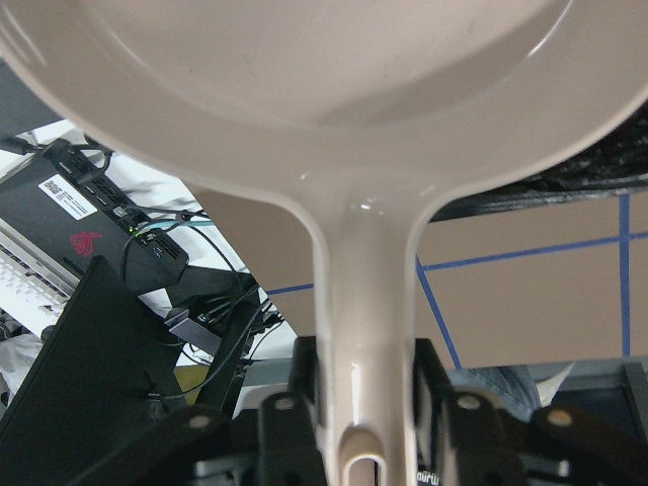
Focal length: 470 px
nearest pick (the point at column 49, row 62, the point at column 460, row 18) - The point at column 49, row 62
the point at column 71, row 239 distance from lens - 32.3in
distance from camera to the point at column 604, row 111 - 5.8in
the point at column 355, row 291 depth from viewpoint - 5.6in
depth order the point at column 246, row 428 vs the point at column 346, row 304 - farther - The point at column 346, row 304
